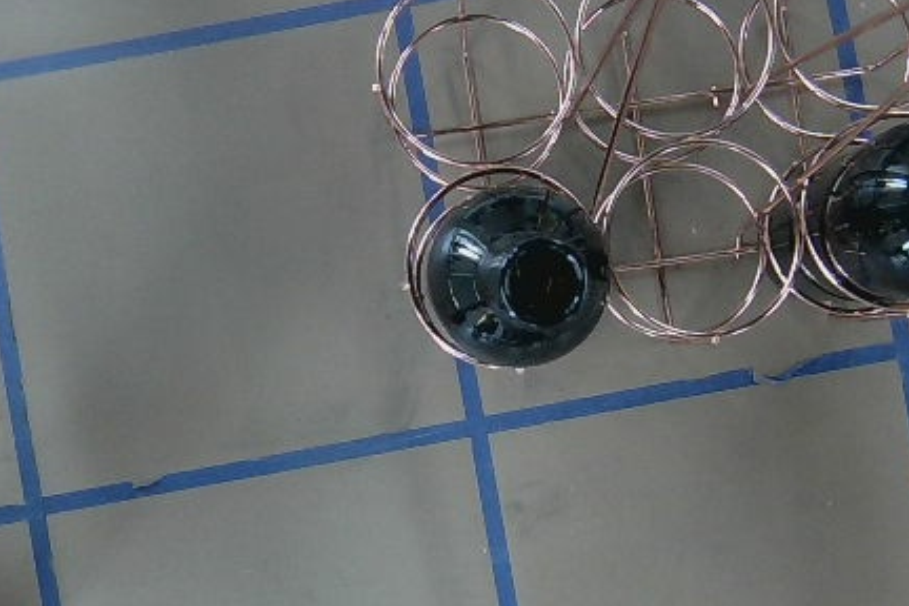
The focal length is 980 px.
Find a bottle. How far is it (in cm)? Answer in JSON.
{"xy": [516, 259], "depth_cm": 27.8}
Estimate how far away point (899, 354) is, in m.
0.535
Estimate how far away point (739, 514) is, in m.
0.533
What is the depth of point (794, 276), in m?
0.426
